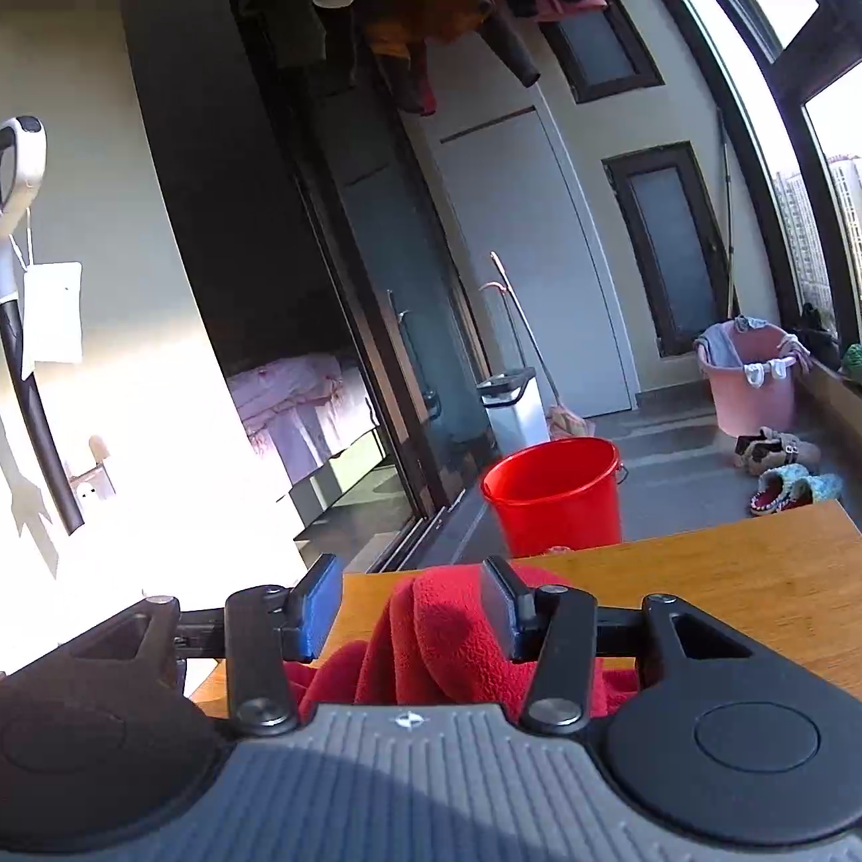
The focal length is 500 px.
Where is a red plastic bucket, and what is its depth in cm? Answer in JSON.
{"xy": [567, 501], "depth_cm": 99.7}
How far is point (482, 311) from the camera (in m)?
2.357
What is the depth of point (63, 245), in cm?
61.2
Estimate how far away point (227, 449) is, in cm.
87.2
